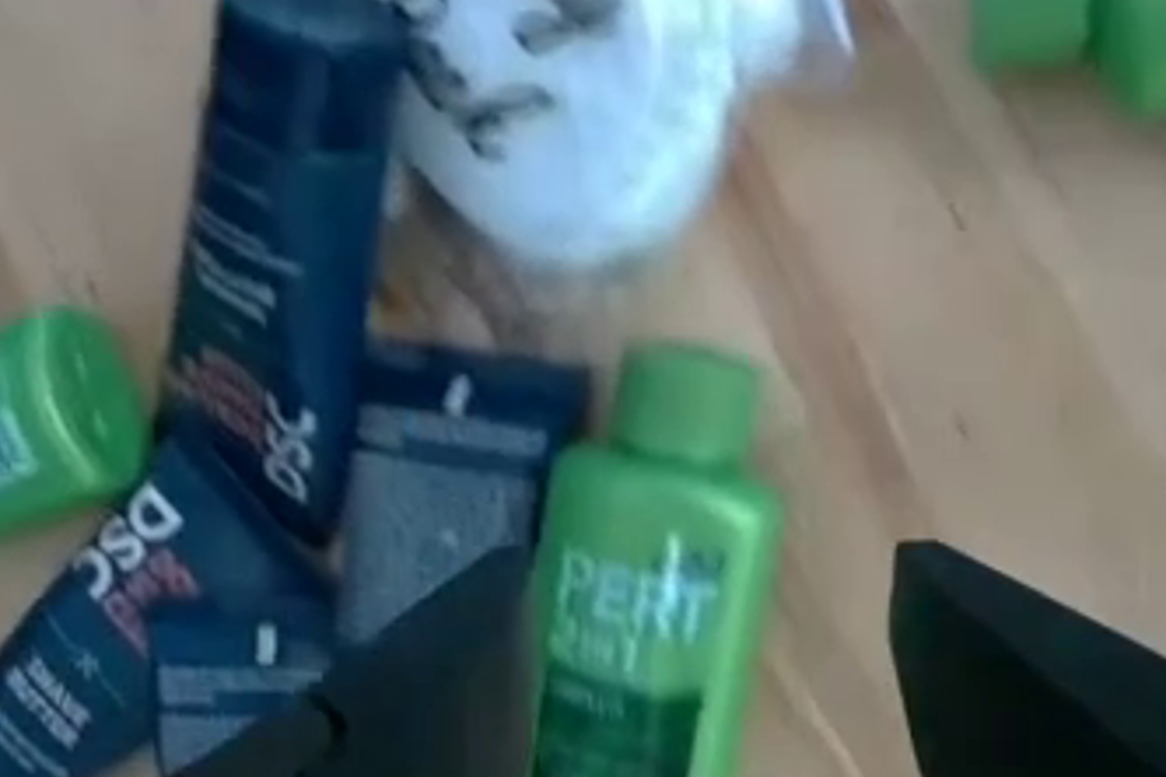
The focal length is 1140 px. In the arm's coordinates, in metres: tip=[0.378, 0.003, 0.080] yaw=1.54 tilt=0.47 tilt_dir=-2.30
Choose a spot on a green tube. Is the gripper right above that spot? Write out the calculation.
Green tube: pixel (621, 687)
Where the gripper would land: (872, 476)
Gap right in the picture ~ -0.032 m
Gap up in the picture ~ -0.031 m
Picture right, in the arm's axes = (cos(yaw), sin(yaw)) = (cos(1.54), sin(1.54)) = (0.031, 1.000)
Picture up, in the arm's axes = (-sin(yaw), cos(yaw)) = (-1.000, 0.031)
Move = gap right * picture right + gap up * picture up = -0.032 * (0.031, 1.000) + (-0.031) * (-1.000, 0.031) = (0.030, -0.033) m
Goal = tip + move = (0.378, 0.003) + (0.030, -0.033) = (0.408, -0.030) m
Distance to move = sqrt(0.030**2 + (-0.033)**2) = 0.045 m
Lined up (within 0.02 m)? 0.045 >= 0.02, so no
